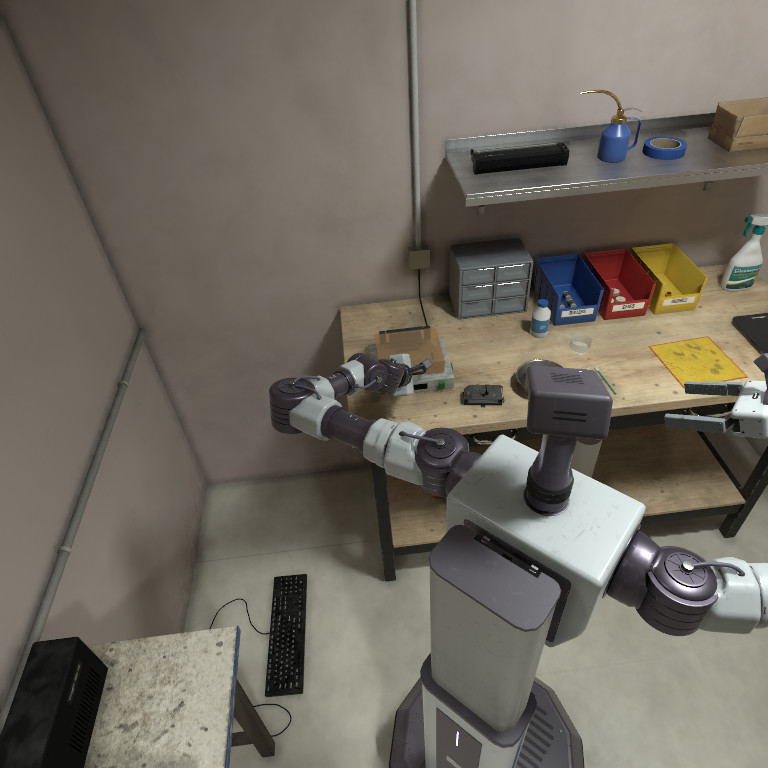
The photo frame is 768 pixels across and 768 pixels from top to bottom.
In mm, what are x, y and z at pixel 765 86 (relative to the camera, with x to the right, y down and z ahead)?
(1133, -883, 1697)

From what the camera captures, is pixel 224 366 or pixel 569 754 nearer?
pixel 569 754

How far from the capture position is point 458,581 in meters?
0.799

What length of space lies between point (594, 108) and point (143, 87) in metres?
1.276

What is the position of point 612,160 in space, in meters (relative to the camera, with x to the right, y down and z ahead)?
(0.638, -0.624, 1.595)

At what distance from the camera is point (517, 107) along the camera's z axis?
1664 mm

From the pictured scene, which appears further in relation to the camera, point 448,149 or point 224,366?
point 224,366

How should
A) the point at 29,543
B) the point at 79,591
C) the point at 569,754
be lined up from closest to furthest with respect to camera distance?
1. the point at 29,543
2. the point at 79,591
3. the point at 569,754

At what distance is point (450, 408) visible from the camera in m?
1.645

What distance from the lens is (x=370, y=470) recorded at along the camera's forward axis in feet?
8.677

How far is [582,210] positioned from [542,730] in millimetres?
1593

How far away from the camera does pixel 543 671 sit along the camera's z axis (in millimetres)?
1951

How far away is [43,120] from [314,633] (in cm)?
184.1

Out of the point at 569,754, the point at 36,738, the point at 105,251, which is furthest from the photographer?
the point at 105,251

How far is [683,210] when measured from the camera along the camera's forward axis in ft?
6.380

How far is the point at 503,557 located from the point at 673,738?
4.849 feet

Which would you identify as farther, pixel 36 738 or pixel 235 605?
pixel 235 605

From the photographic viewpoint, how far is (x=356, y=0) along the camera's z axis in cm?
144.9

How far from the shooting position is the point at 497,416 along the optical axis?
1.610 metres

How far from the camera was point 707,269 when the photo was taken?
6.855 feet

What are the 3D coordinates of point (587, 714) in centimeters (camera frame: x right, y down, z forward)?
(65.7, 106.8, 184.6)

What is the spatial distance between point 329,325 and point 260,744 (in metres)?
1.372

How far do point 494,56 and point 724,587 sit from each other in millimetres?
1420
